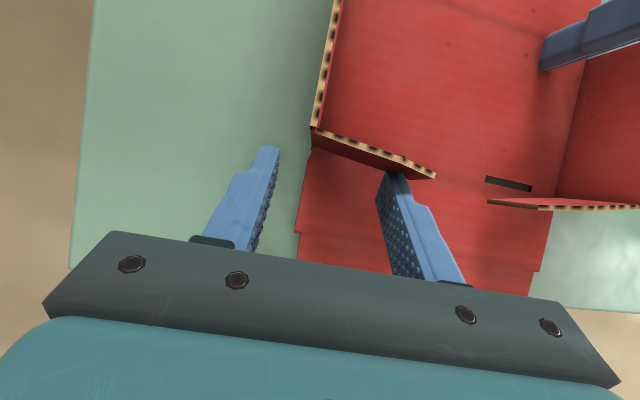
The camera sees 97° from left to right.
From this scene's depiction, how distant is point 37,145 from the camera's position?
82.7cm

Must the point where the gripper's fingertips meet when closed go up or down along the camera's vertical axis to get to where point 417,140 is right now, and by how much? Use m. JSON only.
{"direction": "up", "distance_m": 0.024}

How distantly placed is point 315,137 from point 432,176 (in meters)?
0.057

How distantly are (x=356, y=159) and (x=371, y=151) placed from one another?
0.033 metres

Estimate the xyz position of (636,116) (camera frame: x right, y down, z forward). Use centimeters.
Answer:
(18.1, -4.8, 16.3)

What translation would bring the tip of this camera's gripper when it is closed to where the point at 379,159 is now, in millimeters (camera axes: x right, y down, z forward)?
(22, -5, -22)

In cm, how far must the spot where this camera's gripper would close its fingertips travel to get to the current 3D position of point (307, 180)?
1.9

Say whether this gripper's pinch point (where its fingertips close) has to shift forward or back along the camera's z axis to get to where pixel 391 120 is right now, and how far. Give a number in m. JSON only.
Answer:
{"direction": "forward", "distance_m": 0.021}

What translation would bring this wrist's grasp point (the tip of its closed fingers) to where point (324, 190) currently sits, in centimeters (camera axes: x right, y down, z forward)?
(-0.3, 0.8, 1.7)

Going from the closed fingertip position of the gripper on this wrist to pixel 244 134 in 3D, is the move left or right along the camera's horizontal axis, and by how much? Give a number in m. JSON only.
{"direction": "left", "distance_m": 0.048}

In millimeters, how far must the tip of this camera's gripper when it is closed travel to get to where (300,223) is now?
36

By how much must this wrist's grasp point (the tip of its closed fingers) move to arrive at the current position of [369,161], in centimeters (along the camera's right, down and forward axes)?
(2.0, -0.7, -0.5)

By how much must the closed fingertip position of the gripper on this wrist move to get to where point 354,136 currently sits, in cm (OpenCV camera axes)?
(1.5, -2.4, 1.7)

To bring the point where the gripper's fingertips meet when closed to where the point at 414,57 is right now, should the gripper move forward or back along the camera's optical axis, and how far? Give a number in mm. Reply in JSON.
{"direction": "forward", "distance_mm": 20}

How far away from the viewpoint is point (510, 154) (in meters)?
0.189

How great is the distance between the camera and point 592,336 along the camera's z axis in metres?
1.252

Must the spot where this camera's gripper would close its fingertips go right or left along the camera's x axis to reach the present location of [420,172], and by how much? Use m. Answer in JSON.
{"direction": "right", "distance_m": 0.040}

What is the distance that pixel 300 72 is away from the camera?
16.4 centimetres

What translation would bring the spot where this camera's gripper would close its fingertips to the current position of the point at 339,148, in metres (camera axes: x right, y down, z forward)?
(0.004, -0.012, -0.015)

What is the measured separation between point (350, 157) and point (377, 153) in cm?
3.4
